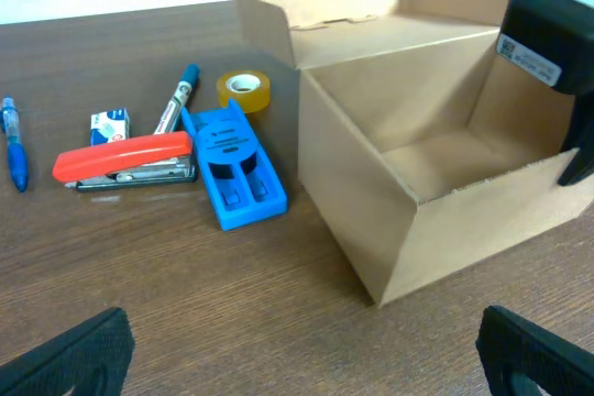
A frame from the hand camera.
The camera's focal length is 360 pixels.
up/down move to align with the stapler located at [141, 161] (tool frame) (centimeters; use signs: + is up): -2.2
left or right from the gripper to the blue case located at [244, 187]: left
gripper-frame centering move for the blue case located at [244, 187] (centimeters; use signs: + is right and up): (-5.0, -4.1)
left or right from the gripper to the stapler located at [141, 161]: left
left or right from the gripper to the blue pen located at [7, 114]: left
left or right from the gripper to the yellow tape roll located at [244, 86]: left
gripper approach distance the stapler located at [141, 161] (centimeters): 18.7
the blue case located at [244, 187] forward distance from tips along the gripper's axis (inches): 7.1
